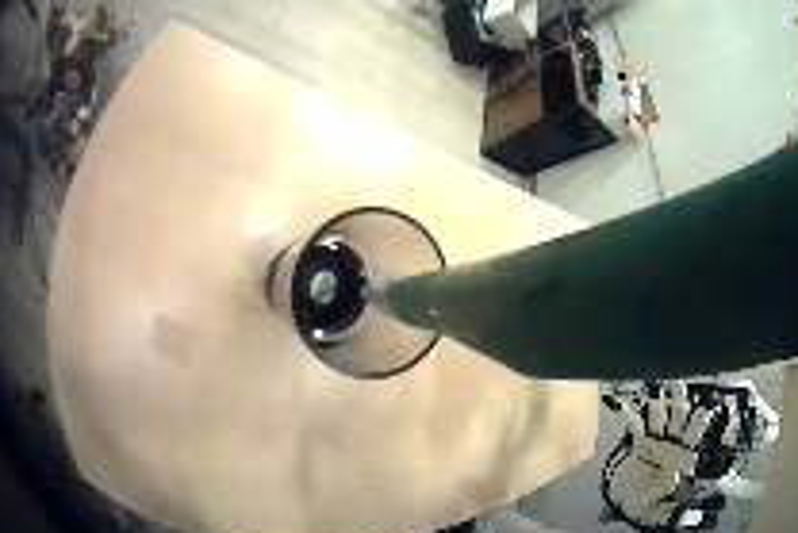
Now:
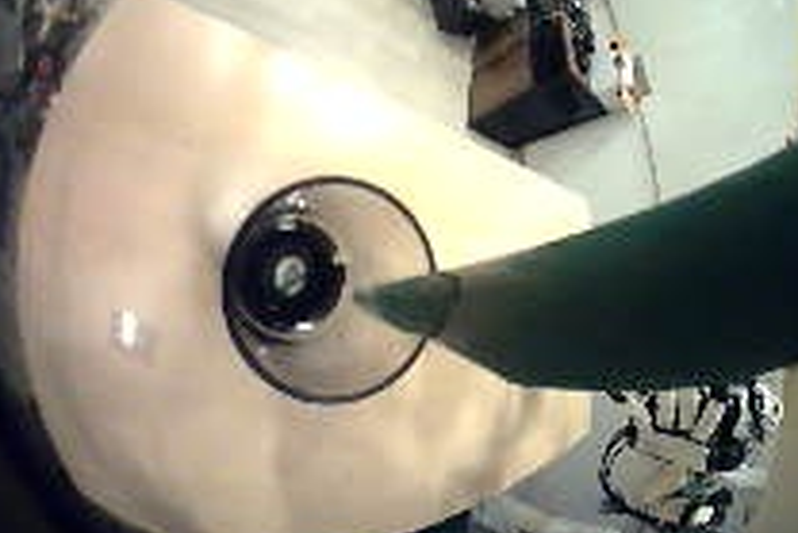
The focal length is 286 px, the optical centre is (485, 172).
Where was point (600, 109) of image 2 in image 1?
[609, 137]
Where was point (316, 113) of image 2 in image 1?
[343, 147]
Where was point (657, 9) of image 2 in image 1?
[663, 37]
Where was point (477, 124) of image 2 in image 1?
[490, 153]
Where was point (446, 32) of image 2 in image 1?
[461, 63]
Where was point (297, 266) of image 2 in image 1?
[329, 279]
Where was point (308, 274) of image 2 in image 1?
[339, 288]
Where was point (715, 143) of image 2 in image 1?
[721, 168]
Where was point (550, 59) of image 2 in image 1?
[560, 89]
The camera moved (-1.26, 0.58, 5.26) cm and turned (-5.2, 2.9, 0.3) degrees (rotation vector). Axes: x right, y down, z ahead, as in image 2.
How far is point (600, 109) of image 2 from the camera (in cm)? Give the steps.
Match in image 1: (609, 137)
Lens distortion: small
Corrected for the turn = (609, 137) rotated by (5.2, -2.9, -0.3) degrees = (594, 111)
Parallax in x = 594 - 600 = -6 px, too small to triangulate
Depth ≈ 146.9 cm
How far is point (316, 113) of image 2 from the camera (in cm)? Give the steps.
Match in image 1: (343, 147)
Lens distortion: too large to triangulate
Depth ≈ 36.5 cm
